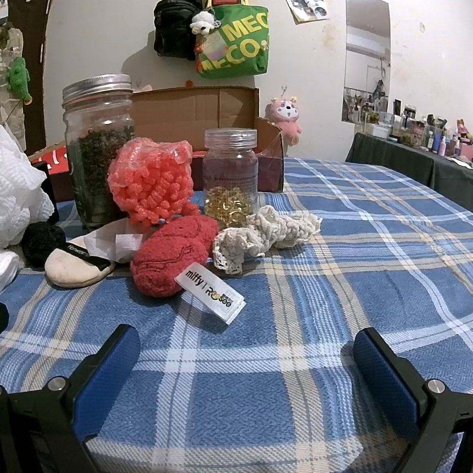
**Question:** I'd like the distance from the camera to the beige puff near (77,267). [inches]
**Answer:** 5.3in

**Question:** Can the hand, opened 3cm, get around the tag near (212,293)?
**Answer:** yes

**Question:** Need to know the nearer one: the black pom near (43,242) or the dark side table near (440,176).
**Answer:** the black pom

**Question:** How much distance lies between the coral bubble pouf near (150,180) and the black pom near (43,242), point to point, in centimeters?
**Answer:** 9.9cm

